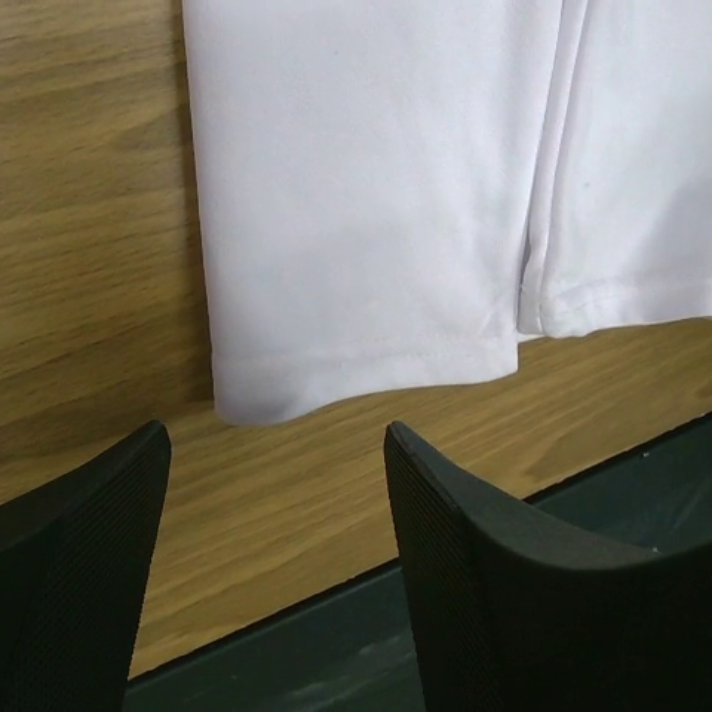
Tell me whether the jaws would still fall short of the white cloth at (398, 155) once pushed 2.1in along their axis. yes
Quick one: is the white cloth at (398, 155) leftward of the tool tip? no
